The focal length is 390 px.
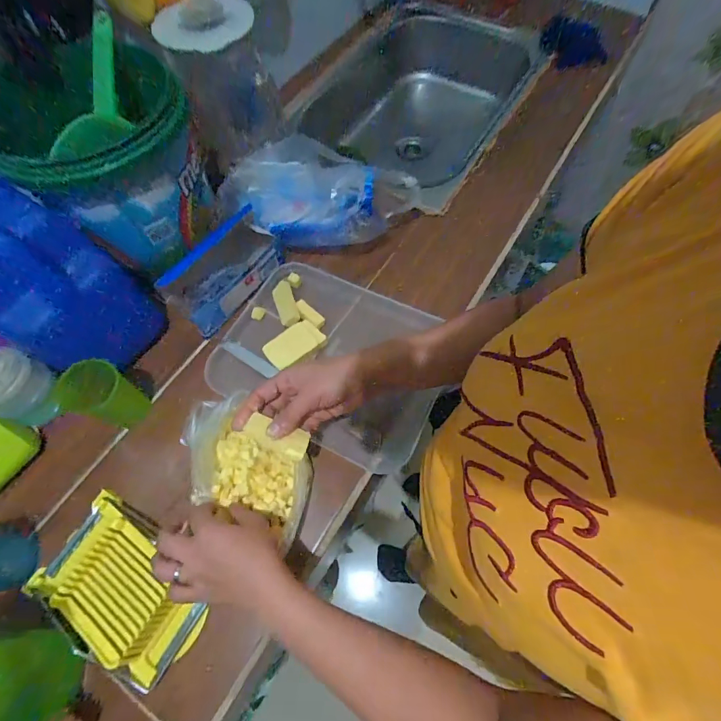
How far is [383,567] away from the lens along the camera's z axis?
123.7 centimetres

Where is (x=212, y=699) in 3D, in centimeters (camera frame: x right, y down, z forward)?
(-15.9, 36.5, 41.6)

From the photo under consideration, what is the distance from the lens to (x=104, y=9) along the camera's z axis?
0.479 meters

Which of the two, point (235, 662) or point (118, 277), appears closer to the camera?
point (235, 662)

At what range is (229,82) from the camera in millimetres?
549

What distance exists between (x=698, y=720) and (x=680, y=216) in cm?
25.3

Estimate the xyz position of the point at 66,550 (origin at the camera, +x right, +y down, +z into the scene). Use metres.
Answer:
(-0.342, 0.220, 0.449)

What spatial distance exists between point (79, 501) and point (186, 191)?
419 mm

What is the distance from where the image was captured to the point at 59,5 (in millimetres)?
451

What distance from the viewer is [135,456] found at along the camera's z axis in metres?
0.522

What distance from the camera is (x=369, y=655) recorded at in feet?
1.029

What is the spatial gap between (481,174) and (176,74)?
1.681ft

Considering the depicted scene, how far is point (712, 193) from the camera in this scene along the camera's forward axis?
0.218 m

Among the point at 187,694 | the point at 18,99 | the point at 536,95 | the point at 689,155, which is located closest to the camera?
the point at 689,155

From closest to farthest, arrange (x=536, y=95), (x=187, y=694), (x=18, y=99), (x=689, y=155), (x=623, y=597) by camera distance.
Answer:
(x=623, y=597), (x=689, y=155), (x=187, y=694), (x=18, y=99), (x=536, y=95)

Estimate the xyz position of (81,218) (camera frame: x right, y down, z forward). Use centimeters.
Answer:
(-32.9, -16.8, 45.6)

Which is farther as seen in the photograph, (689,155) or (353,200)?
(353,200)

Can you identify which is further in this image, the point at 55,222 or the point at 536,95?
the point at 536,95

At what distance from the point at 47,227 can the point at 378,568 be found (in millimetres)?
1213

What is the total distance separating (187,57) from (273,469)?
556mm

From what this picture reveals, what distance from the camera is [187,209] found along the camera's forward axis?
1.706 feet

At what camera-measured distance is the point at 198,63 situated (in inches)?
20.75

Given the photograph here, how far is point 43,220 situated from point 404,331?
47.6cm
